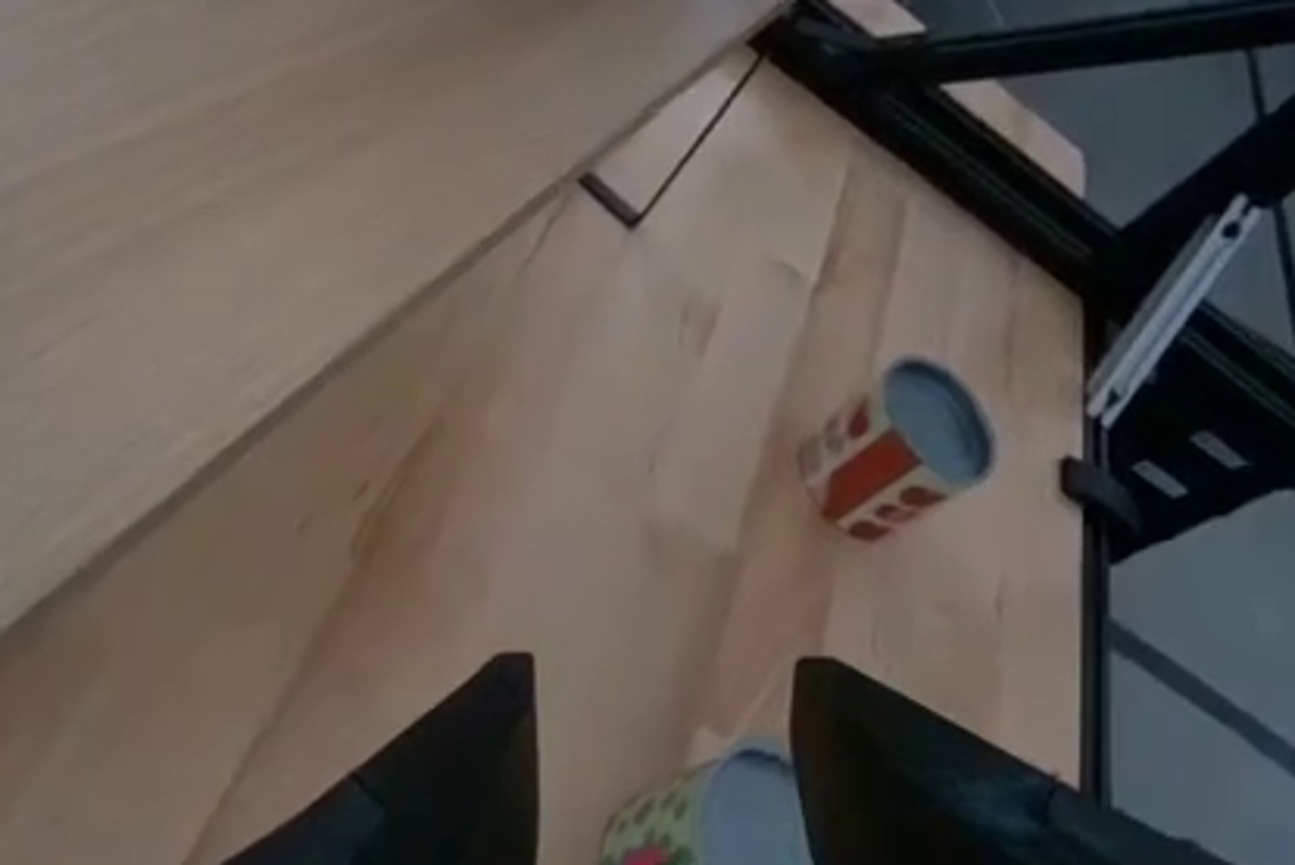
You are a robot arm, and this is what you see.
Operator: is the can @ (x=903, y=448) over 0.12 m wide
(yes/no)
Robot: no
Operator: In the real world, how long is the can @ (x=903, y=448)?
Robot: ~0.085 m
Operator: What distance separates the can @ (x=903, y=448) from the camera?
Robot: ~0.418 m
